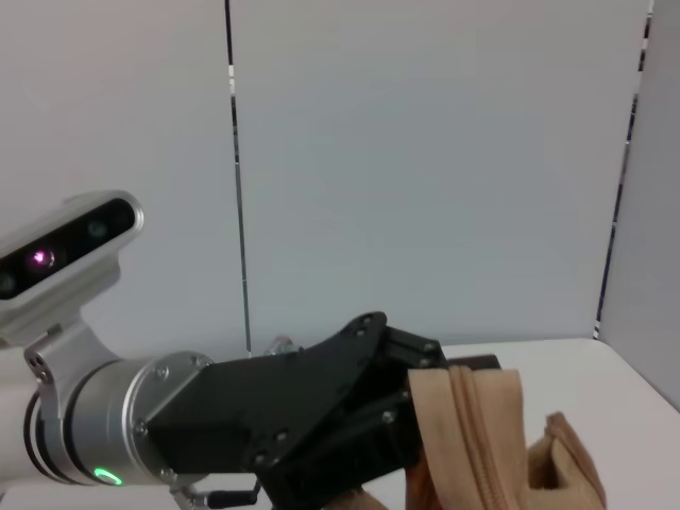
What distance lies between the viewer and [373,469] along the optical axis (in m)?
0.207

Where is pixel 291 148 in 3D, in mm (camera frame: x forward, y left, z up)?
(647, 56, 109)

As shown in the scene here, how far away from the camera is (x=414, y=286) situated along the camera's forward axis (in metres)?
0.721

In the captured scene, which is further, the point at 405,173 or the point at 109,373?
the point at 405,173

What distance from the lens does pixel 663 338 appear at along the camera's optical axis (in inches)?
25.52

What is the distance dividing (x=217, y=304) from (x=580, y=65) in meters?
0.450

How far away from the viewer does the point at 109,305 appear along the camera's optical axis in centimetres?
69.1

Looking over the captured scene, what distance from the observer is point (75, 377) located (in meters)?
0.303

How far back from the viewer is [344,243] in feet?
2.273

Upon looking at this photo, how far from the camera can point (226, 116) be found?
0.629 metres

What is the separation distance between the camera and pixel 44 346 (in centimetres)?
29.5

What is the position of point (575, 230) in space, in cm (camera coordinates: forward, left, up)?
(71.4, -25.2, 2.9)

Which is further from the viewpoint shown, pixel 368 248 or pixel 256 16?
pixel 368 248

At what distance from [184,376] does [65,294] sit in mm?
66

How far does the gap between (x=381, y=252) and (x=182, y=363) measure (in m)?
0.428

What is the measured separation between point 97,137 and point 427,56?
1.077ft

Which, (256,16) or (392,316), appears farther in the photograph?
(392,316)

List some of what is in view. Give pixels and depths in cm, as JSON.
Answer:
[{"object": "zipper", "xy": [468, 436], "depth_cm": 19.8}]
